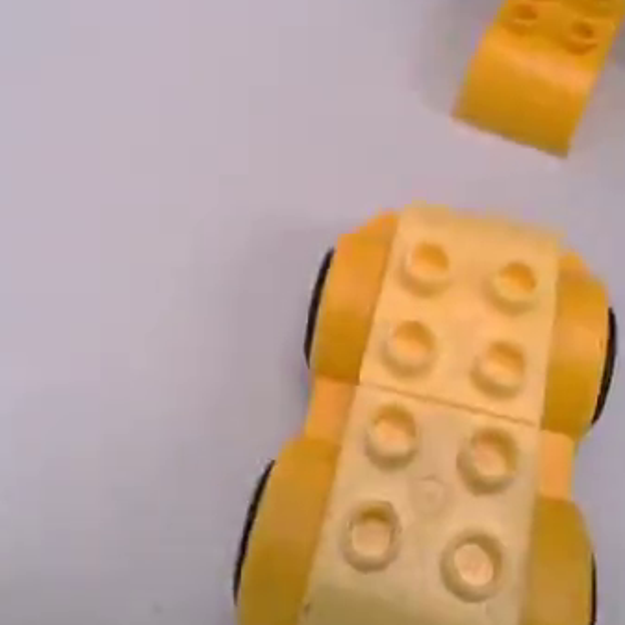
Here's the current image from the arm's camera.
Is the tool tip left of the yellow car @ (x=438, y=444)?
yes
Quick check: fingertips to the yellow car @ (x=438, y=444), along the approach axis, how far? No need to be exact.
2 cm
